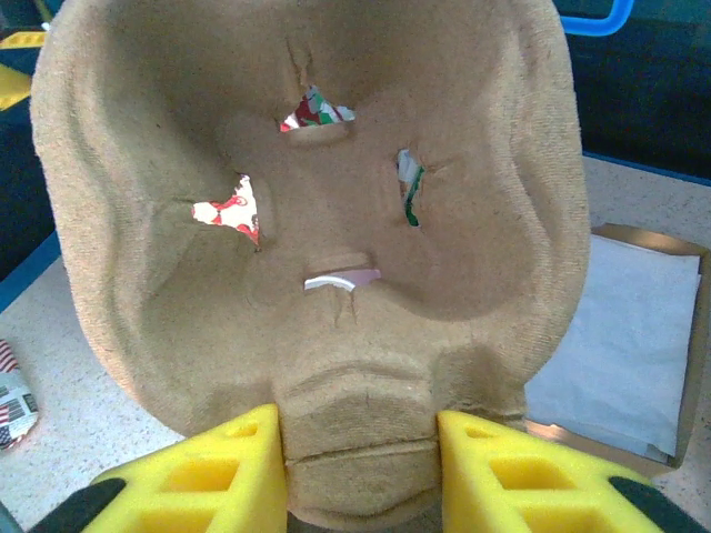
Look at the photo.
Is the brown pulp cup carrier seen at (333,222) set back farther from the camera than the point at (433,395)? Yep
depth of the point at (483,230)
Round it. 10 centimeters
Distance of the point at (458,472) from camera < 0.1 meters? Yep
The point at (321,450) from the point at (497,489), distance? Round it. 4 centimeters
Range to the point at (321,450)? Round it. 9 centimeters
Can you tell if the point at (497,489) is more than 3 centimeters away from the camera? Yep
